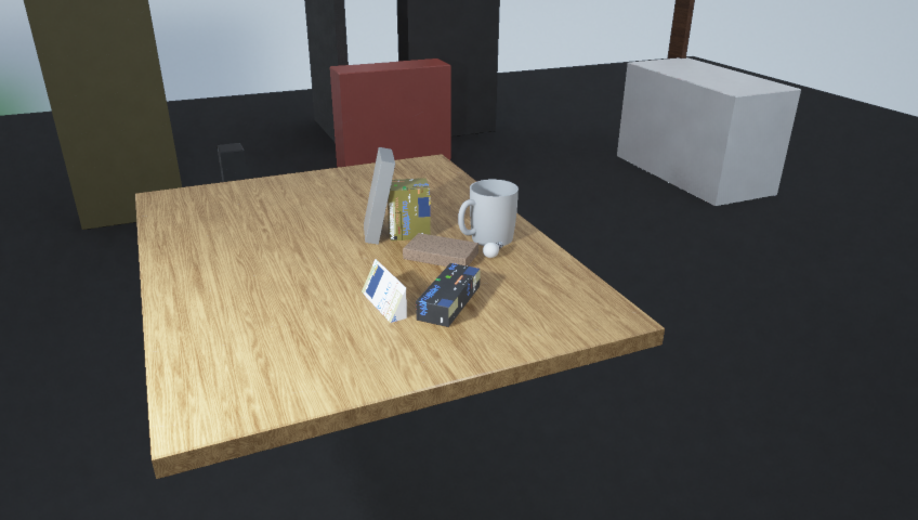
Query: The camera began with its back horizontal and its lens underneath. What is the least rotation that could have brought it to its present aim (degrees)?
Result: Approx. 63°
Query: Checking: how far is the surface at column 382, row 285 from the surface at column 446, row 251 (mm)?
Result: Approx. 157 millimetres
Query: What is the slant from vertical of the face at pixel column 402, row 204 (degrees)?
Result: Approx. 0°
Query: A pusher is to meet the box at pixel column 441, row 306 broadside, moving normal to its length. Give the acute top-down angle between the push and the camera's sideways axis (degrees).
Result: Approx. 21°
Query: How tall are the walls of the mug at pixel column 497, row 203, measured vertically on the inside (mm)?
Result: Approx. 87 millimetres
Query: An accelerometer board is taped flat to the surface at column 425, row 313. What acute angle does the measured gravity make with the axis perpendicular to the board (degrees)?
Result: Approx. 90°
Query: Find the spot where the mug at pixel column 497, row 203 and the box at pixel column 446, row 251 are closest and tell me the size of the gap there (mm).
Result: Approx. 16 millimetres
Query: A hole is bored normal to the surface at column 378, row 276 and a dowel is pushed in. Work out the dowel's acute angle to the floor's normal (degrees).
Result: Approx. 63°
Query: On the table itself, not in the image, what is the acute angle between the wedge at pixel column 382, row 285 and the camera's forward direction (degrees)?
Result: Approx. 31°
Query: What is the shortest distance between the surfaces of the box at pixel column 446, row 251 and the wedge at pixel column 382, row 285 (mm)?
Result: Approx. 101 millimetres
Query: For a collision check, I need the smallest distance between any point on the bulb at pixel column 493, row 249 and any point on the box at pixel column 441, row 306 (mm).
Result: Approx. 89 millimetres
